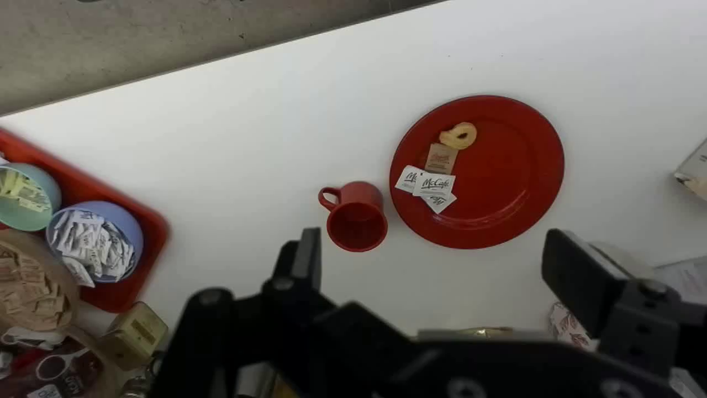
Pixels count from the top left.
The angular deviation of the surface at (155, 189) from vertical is 90°.
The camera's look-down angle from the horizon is 61°.
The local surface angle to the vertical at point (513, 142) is 87°.
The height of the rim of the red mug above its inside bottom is 0.074 meters.
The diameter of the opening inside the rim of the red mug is 0.084 meters.
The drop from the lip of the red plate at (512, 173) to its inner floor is 0.014 meters.
